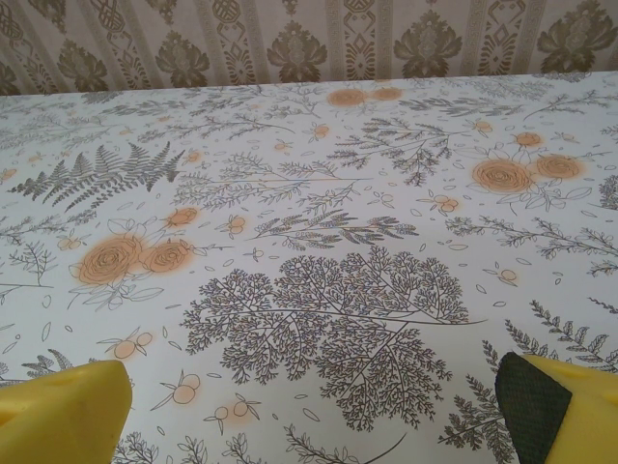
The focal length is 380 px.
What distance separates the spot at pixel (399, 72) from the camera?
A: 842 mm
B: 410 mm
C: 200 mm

B

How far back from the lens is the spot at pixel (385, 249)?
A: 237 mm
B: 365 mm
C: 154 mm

A

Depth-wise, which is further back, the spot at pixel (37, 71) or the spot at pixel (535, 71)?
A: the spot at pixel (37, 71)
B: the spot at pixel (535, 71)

A

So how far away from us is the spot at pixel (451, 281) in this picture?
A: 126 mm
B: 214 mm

B

